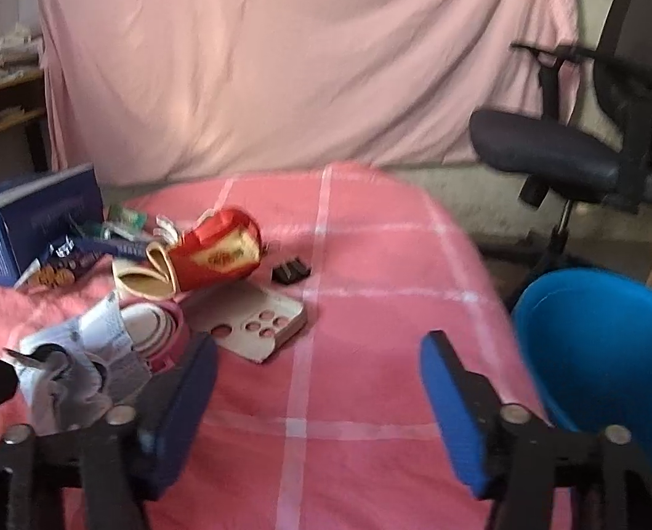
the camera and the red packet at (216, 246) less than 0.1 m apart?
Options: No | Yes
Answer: No
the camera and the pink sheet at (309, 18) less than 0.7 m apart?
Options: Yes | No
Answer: No
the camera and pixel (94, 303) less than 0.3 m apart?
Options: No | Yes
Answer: Yes
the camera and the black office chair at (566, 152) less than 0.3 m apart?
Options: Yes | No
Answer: No
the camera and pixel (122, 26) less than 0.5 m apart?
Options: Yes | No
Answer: No
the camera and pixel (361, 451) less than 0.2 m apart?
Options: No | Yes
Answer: Yes
